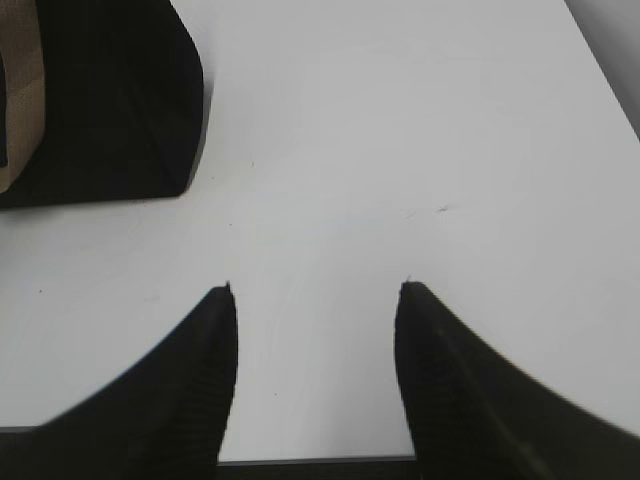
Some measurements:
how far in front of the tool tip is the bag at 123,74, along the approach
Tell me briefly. Around 248 mm forward.
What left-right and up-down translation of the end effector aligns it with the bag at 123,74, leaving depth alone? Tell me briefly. Move the gripper 126 mm left and 26 mm up.
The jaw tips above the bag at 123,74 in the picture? No.
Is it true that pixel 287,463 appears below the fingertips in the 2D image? Yes.
